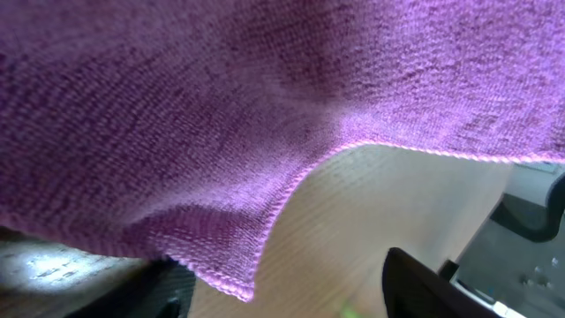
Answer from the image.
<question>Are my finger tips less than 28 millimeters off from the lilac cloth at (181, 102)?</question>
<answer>No.</answer>
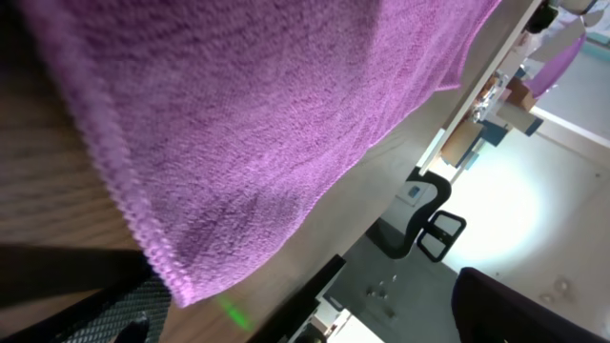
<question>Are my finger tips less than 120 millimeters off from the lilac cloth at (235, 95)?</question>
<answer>Yes.</answer>
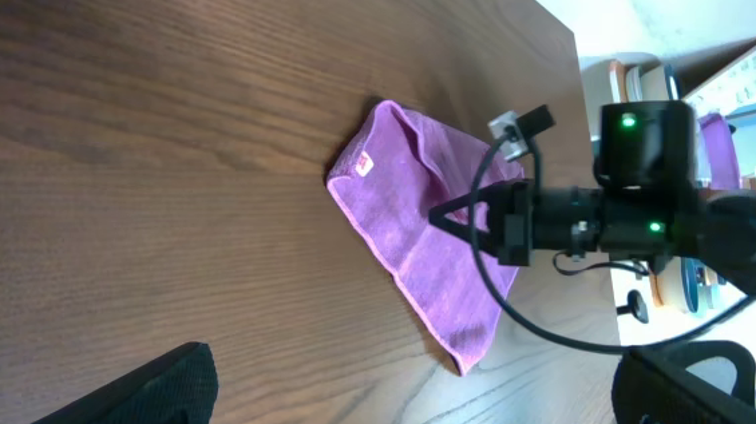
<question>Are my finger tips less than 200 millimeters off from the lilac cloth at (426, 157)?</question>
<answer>No.</answer>
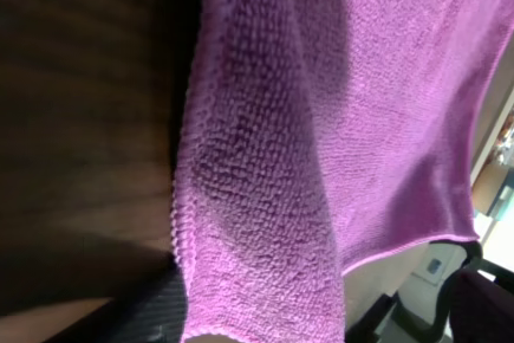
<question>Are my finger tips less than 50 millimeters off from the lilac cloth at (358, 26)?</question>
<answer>No.</answer>
